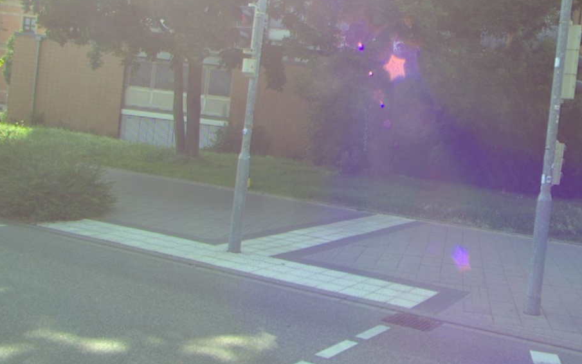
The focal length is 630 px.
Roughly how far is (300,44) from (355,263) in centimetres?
837

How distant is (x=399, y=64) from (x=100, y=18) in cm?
995

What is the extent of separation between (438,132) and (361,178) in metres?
4.24

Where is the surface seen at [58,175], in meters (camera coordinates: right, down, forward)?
(-3.49, -0.11, 10.57)

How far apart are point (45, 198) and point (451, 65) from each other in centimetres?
996

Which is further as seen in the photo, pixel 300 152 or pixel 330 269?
pixel 300 152

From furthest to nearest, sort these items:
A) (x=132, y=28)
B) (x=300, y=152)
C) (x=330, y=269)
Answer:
(x=300, y=152), (x=132, y=28), (x=330, y=269)

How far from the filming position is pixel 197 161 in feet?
70.0

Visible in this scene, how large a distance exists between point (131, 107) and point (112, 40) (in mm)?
14546

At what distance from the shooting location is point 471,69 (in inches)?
630

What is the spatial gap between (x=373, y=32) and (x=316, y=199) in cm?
402

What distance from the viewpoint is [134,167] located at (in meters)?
18.7

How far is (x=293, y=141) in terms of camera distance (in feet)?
102

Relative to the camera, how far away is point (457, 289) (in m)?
7.58

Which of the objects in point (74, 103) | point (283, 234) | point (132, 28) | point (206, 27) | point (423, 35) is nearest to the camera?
point (283, 234)

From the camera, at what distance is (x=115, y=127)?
3420 centimetres

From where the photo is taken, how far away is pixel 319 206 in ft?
46.9

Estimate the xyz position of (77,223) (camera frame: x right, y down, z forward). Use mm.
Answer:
(-3137, 592, 10280)

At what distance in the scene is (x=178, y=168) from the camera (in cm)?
1920

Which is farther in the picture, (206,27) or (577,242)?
(206,27)

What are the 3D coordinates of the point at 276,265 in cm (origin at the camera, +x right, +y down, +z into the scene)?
(-16, 102, 826)

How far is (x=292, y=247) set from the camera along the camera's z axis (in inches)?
375

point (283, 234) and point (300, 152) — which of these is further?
point (300, 152)
